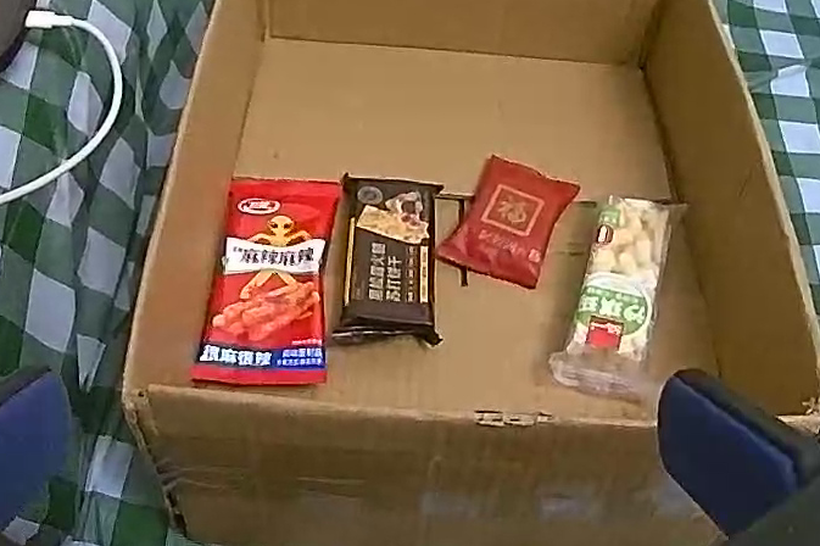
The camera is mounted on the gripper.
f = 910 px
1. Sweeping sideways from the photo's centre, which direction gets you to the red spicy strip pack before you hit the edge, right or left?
Left.
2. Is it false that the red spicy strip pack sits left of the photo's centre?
No.
